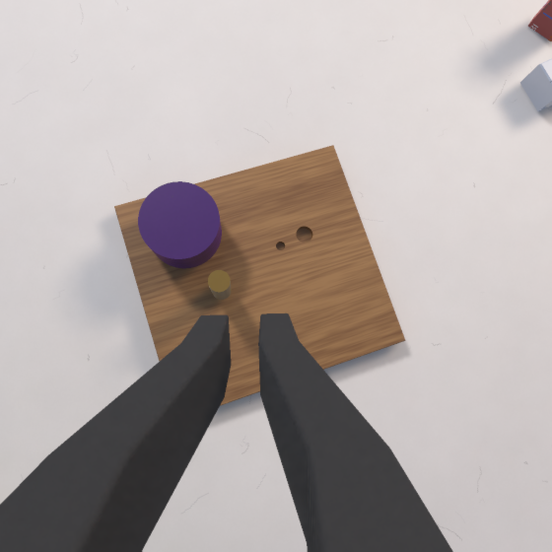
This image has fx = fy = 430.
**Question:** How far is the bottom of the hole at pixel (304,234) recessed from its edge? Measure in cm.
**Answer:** 0.4cm

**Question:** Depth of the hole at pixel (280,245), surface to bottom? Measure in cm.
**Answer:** 0.3cm

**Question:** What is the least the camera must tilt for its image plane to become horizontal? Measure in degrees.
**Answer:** 11 degrees

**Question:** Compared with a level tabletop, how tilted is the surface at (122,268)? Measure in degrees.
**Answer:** 0 degrees

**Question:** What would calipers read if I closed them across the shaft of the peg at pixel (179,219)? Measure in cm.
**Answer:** 4.1cm

